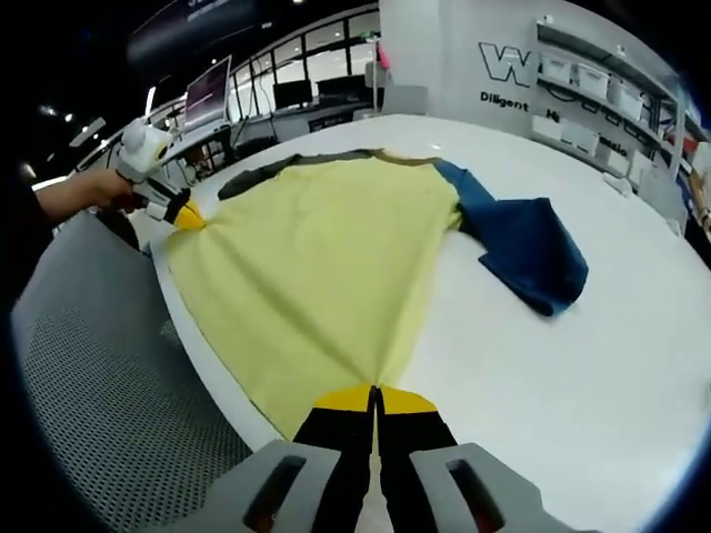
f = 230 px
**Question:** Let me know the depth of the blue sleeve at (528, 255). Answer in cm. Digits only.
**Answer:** 17.2

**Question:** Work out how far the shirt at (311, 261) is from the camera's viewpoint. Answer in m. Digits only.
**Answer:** 0.202

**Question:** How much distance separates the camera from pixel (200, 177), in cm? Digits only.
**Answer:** 317.5

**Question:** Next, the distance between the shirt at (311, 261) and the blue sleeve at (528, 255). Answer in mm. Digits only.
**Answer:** 193

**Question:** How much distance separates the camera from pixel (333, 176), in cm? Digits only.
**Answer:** 33.7

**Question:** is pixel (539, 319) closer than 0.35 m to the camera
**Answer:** Yes

